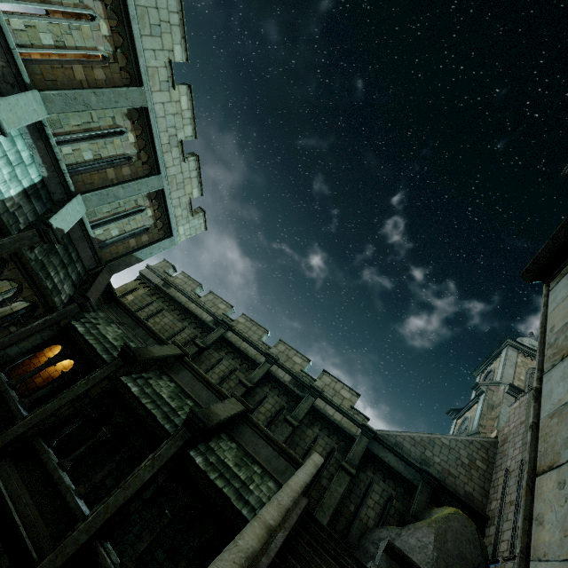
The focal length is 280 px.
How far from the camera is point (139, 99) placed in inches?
415

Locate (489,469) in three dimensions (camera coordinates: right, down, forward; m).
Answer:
(8.98, 8.09, 12.41)

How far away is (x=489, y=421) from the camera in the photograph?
18547mm

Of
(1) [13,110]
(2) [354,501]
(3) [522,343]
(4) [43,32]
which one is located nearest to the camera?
(1) [13,110]

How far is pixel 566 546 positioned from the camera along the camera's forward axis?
1460 millimetres

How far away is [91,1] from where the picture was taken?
855 centimetres

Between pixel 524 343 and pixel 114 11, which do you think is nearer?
pixel 114 11

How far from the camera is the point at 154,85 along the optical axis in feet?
35.3

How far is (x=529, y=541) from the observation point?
1.69 metres

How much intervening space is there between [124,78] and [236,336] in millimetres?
12451

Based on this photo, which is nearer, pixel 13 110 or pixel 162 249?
pixel 13 110

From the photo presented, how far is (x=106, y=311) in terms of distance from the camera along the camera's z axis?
1278 centimetres

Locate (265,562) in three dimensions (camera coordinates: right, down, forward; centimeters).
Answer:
(-35, 534, 545)

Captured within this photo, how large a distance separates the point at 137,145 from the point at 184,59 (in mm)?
3824

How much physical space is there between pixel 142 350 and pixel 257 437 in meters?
5.13

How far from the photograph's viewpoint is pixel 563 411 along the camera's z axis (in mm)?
2064

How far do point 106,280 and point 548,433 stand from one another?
14.2m

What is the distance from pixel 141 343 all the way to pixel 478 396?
23364 mm

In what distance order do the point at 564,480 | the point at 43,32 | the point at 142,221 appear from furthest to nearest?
the point at 142,221, the point at 43,32, the point at 564,480

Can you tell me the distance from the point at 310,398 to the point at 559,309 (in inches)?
480

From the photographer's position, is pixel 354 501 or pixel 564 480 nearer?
pixel 564 480

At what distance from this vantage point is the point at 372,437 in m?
12.6

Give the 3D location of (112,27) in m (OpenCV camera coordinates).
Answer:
(-5.53, -8.28, 9.15)
